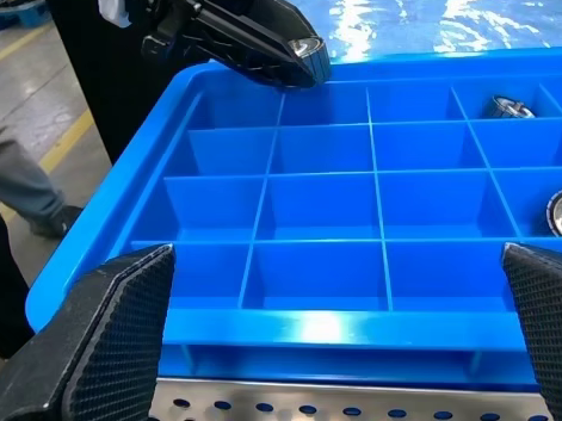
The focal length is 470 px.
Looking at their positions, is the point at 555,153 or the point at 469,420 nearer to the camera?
the point at 469,420

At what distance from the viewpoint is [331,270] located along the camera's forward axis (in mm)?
207

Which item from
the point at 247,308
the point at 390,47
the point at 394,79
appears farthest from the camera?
the point at 390,47

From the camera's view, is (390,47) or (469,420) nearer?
(469,420)

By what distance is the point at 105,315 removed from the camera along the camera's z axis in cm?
7.0

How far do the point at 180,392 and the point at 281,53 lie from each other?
0.173 meters

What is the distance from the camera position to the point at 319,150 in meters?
0.269

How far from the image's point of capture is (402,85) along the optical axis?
296mm

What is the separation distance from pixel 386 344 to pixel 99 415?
0.092 m

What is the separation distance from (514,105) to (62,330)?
0.289 metres

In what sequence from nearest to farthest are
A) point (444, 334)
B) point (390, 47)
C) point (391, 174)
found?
point (444, 334) → point (391, 174) → point (390, 47)

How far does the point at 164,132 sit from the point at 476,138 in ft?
0.556

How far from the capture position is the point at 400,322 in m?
0.143

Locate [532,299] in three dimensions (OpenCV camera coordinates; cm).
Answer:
(4.9, 1.8, 9.1)

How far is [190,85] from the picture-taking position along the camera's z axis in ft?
0.995

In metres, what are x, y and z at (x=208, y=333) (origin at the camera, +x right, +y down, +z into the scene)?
(-0.023, 0.038, 0.147)

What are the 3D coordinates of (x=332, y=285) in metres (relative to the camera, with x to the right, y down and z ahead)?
(0.023, 0.034, 0.211)

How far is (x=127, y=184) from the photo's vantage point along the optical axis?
222 mm

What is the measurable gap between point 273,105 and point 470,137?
0.413ft

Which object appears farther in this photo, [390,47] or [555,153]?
[390,47]

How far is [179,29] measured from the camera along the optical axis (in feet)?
0.769

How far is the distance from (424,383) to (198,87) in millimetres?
234

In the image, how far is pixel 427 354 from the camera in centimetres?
14.7
